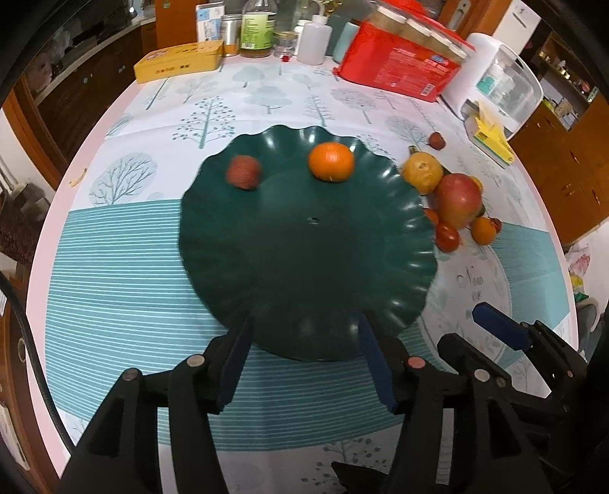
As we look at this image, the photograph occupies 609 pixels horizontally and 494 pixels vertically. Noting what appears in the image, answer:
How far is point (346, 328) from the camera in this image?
0.174m

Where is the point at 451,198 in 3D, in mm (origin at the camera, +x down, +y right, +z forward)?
(-66, 165, 217)

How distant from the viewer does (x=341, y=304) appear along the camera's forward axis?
191 mm

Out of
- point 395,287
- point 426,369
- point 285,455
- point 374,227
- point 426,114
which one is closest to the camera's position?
point 426,369

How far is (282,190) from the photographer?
0.730ft

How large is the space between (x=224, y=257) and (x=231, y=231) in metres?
0.026

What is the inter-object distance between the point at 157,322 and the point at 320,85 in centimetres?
44.3

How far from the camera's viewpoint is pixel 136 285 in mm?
168

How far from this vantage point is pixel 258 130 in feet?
0.863

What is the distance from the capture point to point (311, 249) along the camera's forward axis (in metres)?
0.205

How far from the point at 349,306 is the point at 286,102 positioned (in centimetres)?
30.6

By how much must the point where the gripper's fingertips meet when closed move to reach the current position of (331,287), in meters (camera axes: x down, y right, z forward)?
(-0.010, 0.024, 0.066)

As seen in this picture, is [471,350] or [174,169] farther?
[174,169]

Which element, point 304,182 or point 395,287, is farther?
point 304,182

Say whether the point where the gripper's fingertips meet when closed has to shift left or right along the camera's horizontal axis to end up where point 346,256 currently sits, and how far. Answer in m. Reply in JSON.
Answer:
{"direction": "right", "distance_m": 0.039}

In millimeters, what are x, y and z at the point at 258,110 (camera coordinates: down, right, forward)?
(-212, -64, 283)

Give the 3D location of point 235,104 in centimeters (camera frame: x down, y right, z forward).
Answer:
(-22.8, -10.0, 28.2)

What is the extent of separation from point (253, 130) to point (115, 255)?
218 mm

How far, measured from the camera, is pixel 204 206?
189mm

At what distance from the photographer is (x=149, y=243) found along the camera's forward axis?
0.184 meters

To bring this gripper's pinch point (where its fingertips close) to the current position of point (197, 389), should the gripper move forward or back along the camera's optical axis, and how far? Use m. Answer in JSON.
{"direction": "back", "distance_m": 0.067}

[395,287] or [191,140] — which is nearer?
[395,287]

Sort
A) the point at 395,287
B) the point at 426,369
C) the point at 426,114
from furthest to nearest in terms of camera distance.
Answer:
the point at 426,114 > the point at 395,287 > the point at 426,369

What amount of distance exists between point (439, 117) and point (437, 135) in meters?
0.173

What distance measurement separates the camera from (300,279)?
0.194 metres

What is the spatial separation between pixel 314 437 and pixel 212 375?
5.38 inches

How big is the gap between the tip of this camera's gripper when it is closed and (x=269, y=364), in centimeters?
6.6
